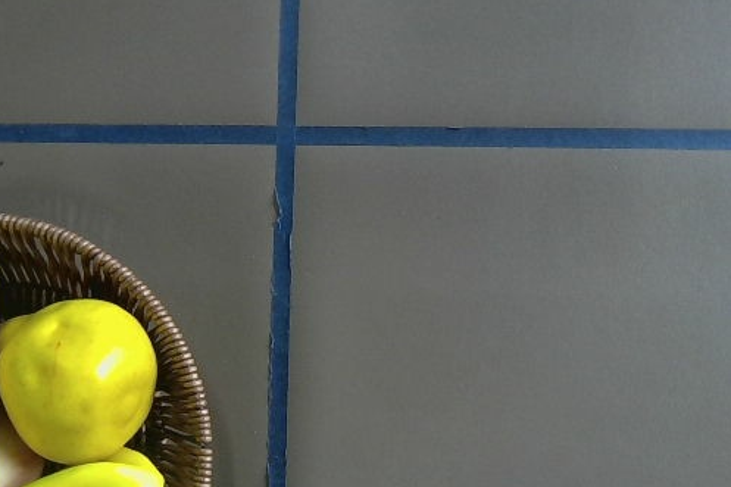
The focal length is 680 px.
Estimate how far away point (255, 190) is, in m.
0.36
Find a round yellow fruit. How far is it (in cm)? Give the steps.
Pixel: (77, 364)
Opposite edges: (47, 306), (113, 454)
Size in the image = sqrt((113 - 47)**2 + (454 - 306)**2) = 162 px
True size ~ 7.3 cm
Distance = focal length * true size / size in the image = 680 * 7.3 / 162 = 30.6 cm
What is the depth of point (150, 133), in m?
0.36
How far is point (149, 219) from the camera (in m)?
0.36
